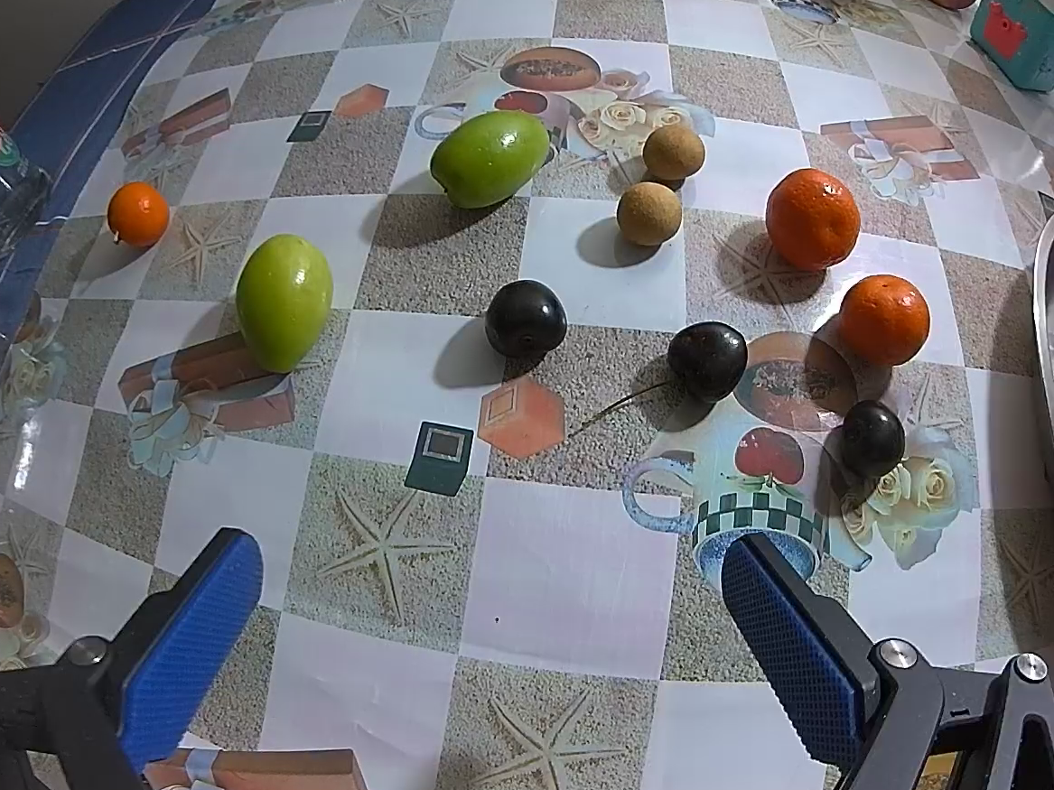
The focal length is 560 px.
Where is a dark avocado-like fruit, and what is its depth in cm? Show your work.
Pixel: (525, 319)
Endpoints: (485, 323), (564, 313)
Span in pixels = √((564 - 485)² + (323 - 313)²) = 80 px
Actual span ≈ 2.8 cm
Depth = focal length · actual span / span in pixels = 560 · 2.8 / 80 = 19.6 cm
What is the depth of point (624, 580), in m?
0.167
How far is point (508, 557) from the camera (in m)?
0.176
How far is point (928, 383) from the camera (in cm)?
17.4
